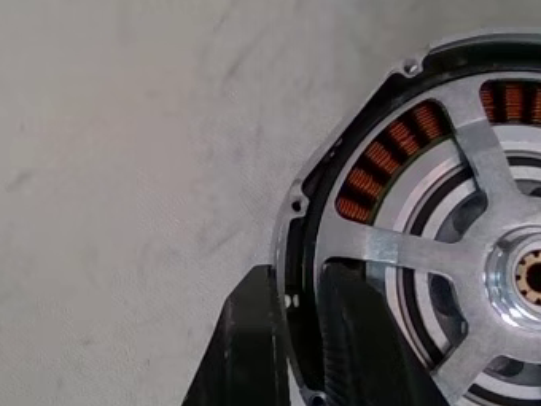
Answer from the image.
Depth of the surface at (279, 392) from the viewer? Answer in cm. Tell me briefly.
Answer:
Roughly 7.1 cm from the viewpoint.
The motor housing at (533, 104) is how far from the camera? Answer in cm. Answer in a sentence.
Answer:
The motor housing at (533, 104) sits about 10.3 cm away.
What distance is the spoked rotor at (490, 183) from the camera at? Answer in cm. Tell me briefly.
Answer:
About 10.0 cm from the camera.
